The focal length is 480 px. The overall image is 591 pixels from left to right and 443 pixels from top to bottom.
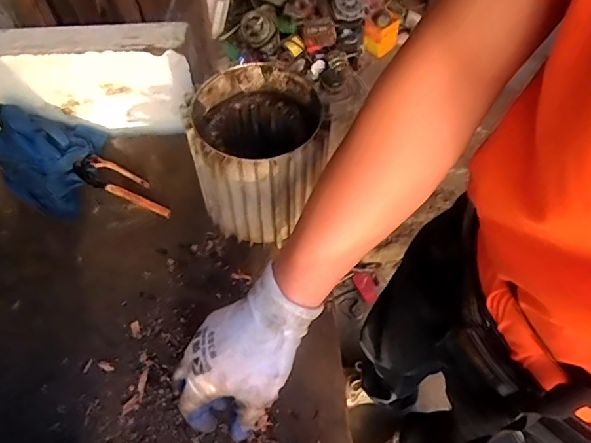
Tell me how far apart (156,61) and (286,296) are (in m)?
0.364

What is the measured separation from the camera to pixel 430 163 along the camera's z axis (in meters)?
0.368

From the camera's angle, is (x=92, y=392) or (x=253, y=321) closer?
(x=253, y=321)

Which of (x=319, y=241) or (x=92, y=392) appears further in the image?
(x=92, y=392)

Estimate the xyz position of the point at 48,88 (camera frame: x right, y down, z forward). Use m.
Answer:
(-0.305, -0.164, 0.600)

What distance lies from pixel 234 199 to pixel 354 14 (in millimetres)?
1115

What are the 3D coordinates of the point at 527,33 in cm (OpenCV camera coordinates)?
(14.0, -11.4, 29.5)

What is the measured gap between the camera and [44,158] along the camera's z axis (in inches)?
22.29

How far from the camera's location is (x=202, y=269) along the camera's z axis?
553 millimetres

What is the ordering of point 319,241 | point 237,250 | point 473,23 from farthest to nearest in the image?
1. point 237,250
2. point 319,241
3. point 473,23

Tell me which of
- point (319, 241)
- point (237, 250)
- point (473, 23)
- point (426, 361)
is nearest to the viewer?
point (473, 23)

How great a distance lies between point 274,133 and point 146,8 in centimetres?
55.0

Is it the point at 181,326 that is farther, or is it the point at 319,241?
the point at 181,326

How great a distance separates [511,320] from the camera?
405 millimetres

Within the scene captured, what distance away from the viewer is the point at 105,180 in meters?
0.592

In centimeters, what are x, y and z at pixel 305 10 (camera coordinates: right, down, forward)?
(2.7, -60.8, 140.4)

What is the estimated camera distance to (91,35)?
0.580 m

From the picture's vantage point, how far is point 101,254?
0.561m

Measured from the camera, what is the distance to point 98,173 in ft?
1.966

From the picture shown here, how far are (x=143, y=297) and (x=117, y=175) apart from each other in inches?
6.55

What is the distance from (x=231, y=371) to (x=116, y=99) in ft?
1.366

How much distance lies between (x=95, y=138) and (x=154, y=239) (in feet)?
0.546

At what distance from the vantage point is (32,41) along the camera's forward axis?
1.846 feet
